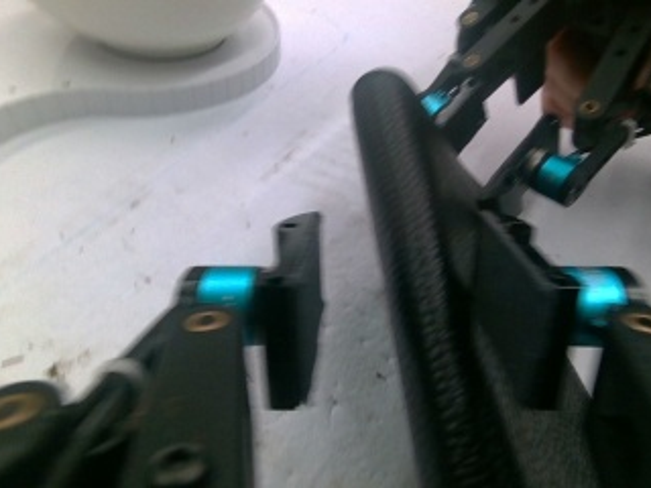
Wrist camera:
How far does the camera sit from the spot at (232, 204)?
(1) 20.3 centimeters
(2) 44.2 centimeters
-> (1) 20.3 centimeters
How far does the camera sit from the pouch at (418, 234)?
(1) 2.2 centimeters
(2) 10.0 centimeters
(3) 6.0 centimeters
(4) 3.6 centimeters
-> (2) 10.0 centimeters
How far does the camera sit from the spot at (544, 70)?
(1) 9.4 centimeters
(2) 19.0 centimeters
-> (2) 19.0 centimeters
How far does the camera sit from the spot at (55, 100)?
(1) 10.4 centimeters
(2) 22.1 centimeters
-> (2) 22.1 centimeters
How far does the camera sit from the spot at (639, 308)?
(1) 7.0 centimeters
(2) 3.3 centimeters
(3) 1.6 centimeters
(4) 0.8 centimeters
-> (1) 7.0 centimeters
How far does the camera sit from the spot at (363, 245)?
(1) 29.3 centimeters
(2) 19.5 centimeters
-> (2) 19.5 centimeters
